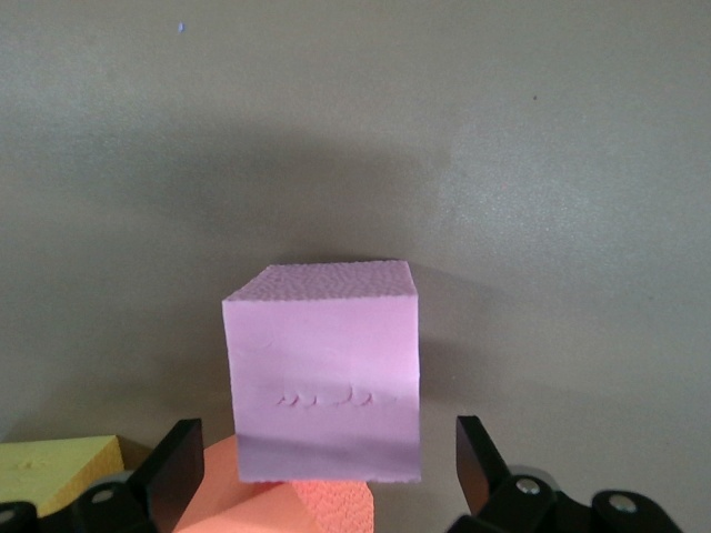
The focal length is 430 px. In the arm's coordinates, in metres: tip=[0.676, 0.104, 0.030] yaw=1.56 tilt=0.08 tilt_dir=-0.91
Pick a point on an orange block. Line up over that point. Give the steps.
Orange block: pixel (279, 500)
Going straight down, the gripper lands at: (329, 424)
Error right in the picture ≈ -0.014 m
Error up in the picture ≈ -0.015 m
Picture right, in the arm's axes = (cos(yaw), sin(yaw)) = (cos(1.56), sin(1.56)) = (0.011, 1.000)
Picture up, in the arm's axes = (-sin(yaw), cos(yaw)) = (-1.000, 0.011)
Move = error right × picture right + error up × picture up = -0.014 × (0.011, 1.000) + (-0.015) × (-1.000, 0.011) = (0.015, -0.014) m
New position = tip + move = (0.676, 0.104) + (0.015, -0.014) = (0.691, 0.090) m
Length of the move = √(0.015² + (-0.014)²) = 0.021 m
Lined up to begin with (within 0.02 m)? 0.021 ≥ 0.02, so no
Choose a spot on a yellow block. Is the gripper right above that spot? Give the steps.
Yellow block: pixel (56, 466)
Going straight down, the gripper lands at: (329, 424)
Error right in the picture ≈ -0.124 m
Error up in the picture ≈ -0.031 m
Picture right, in the arm's axes = (cos(yaw), sin(yaw)) = (cos(1.56), sin(1.56)) = (0.011, 1.000)
Picture up, in the arm's axes = (-sin(yaw), cos(yaw)) = (-1.000, 0.011)
Move = error right × picture right + error up × picture up = -0.124 × (0.011, 1.000) + (-0.031) × (-1.000, 0.011) = (0.030, -0.124) m
New position = tip + move = (0.676, 0.104) + (0.030, -0.124) = (0.706, -0.020) m
Length of the move = √(0.030² + (-0.124)²) = 0.128 m
Lined up (within 0.02 m)? 0.128 ≥ 0.02, so no
